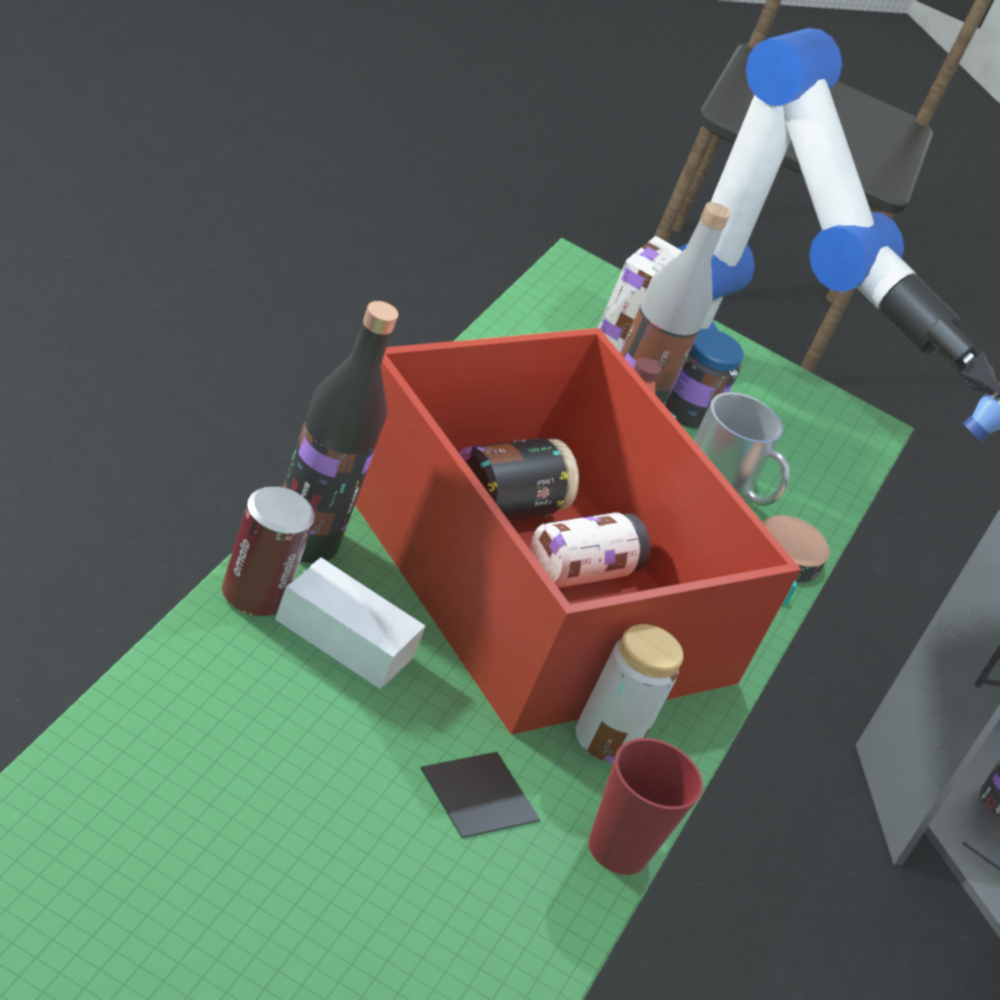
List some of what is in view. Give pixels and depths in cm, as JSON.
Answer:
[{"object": "jar", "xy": [629, 691], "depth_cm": 203.0}]

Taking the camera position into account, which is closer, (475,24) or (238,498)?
(238,498)

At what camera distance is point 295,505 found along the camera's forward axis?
6.732 ft

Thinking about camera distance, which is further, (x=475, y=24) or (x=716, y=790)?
(x=475, y=24)

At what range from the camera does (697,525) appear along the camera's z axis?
2.263 meters

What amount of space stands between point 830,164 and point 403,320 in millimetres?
1671

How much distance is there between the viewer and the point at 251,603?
2079 millimetres

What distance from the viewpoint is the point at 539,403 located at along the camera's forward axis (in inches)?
94.54

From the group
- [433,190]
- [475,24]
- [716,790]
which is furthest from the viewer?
[475,24]

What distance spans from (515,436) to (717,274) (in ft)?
1.219

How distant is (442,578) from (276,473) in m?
1.462

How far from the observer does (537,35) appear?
516.1cm

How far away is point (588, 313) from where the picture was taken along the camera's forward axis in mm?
2720

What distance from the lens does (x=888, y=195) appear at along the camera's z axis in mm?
4048

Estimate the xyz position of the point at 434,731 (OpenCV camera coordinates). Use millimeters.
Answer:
(-64, 226, 2053)

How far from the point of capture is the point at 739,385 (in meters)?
2.703

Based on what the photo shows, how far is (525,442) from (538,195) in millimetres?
2333

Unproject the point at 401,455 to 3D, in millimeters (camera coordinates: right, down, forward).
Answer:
(-102, -46, 2188)
